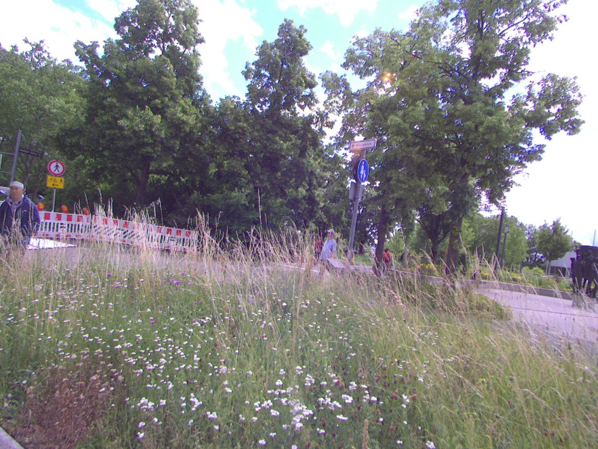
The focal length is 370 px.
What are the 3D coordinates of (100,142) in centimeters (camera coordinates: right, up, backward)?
(-860, 339, -1617)

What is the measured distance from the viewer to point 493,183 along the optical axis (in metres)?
12.7

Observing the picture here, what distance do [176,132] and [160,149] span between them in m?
2.24

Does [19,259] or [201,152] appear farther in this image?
[201,152]

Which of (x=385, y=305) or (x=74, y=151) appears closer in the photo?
(x=385, y=305)

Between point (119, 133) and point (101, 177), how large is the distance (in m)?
5.99

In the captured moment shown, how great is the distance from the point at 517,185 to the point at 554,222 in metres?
23.8

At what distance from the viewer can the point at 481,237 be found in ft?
247

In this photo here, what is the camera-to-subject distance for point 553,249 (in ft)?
101

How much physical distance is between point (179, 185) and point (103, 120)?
6381 mm

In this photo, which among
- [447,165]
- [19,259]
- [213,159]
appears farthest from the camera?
[213,159]

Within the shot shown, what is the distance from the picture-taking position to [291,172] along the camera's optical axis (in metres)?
18.3

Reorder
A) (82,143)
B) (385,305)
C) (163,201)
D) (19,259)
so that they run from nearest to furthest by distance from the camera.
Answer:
(19,259), (385,305), (82,143), (163,201)

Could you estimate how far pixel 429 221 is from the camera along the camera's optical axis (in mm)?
27717

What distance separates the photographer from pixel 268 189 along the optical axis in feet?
58.6

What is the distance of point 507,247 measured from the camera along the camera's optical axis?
42917mm

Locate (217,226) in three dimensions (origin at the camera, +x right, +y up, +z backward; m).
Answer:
(-3.96, -0.11, -17.93)

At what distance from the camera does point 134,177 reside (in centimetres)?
1857

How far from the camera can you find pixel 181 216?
17.2 meters

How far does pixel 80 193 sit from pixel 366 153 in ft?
55.4

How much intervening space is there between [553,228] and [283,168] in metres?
25.2

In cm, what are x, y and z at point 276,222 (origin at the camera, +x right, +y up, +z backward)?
(-129, 10, -2155)

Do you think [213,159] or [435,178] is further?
[213,159]
